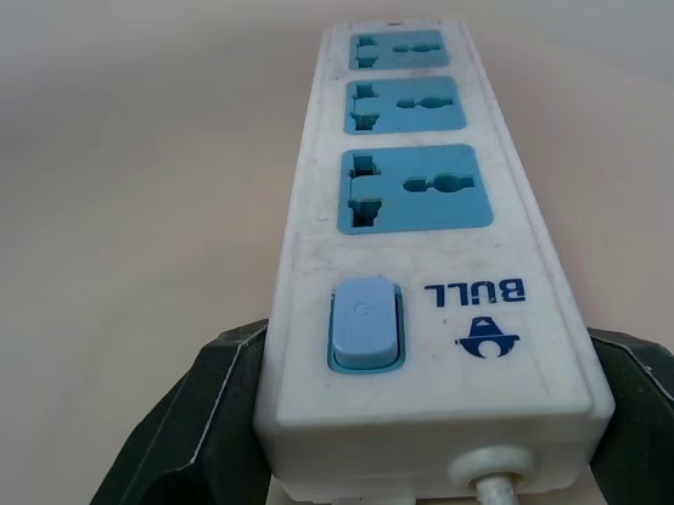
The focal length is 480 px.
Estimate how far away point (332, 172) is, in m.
0.112
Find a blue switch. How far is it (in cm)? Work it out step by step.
Pixel: (363, 331)
Edge pixels: (331, 325), (397, 322)
Size in pixels = sqrt((397 - 331)**2 + (325 - 322)**2) = 66 px
True size ~ 1.0 cm
Depth = focal length * true size / size in pixels = 480 * 1.0 / 66 = 7.3 cm
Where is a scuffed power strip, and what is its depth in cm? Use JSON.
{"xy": [431, 370], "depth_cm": 7.4}
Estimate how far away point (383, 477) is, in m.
0.079
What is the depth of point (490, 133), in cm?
12.3
